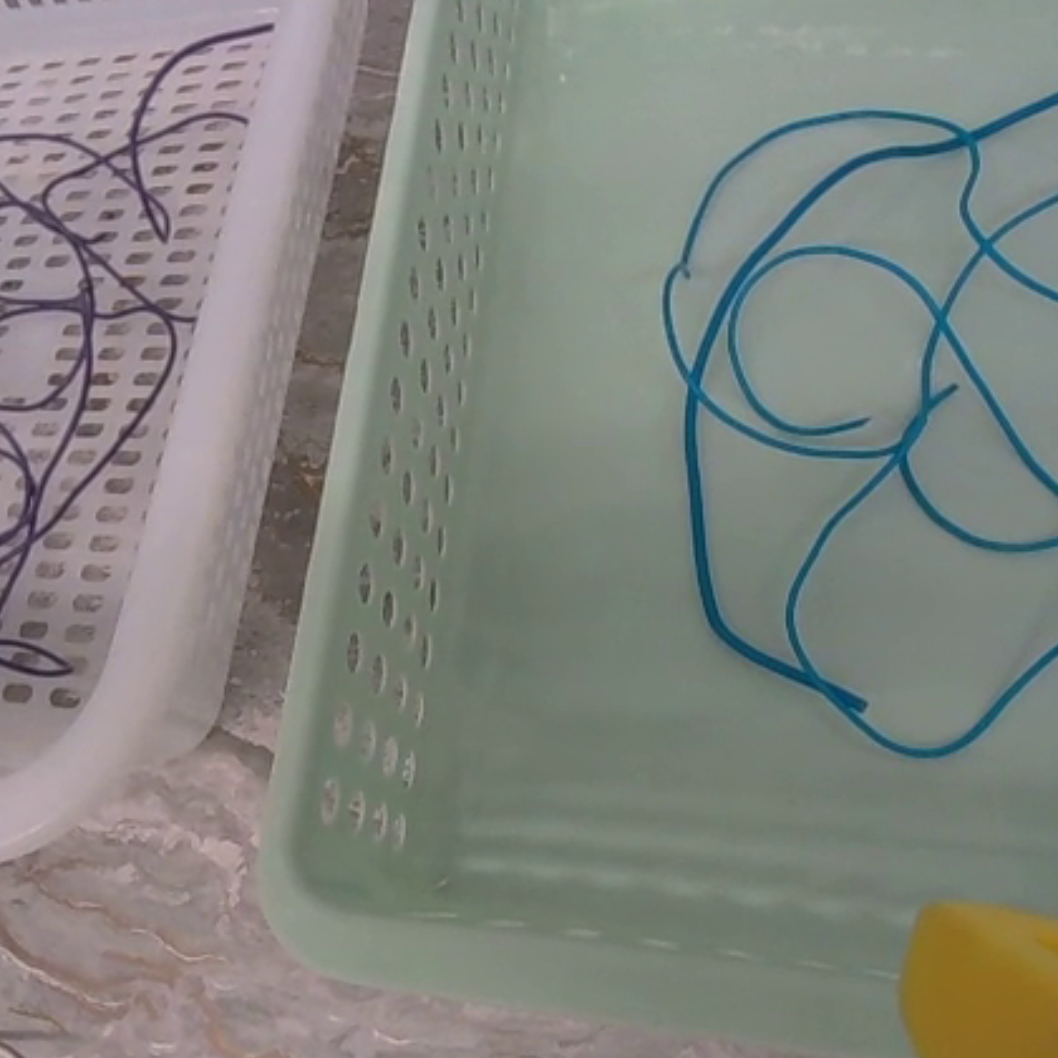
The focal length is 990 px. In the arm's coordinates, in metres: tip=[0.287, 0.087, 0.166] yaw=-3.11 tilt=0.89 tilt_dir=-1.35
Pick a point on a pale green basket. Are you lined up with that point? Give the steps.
Pale green basket: at (432, 817)
Going straight down, the gripper lands at: (519, 986)
Gap right in the picture ≈ -0.030 m
Gap up in the picture ≈ 0.042 m
Picture right, in the arm's axes = (cos(yaw), sin(yaw)) = (cos(-3.11), sin(-3.11)) = (-1.000, -0.032)
Picture up, in the arm's axes = (-sin(yaw), cos(yaw)) = (0.032, -1.000)
Move = gap right * picture right + gap up * picture up = -0.030 * (-1.000, -0.032) + 0.042 * (0.032, -1.000) = (0.031, -0.041) m
New position = tip + move = (0.287, 0.087) + (0.031, -0.041) = (0.318, 0.046) m
Distance to move = sqrt(0.031^2 + (-0.041)^2) = 0.051 m
Lined up (within 0.02 m)? 0.051 >= 0.02, so no
